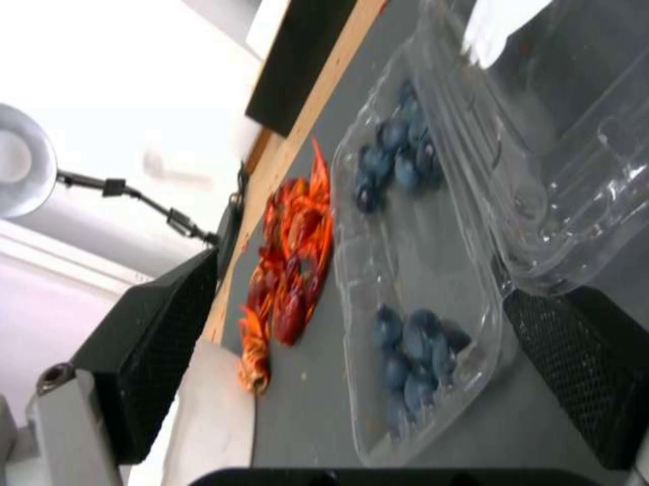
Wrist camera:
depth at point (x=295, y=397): 297 mm
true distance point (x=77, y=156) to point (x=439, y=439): 977 mm
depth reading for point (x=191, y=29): 628 mm
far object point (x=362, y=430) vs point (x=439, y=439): point (x=362, y=430)
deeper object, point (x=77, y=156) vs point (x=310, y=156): point (x=77, y=156)
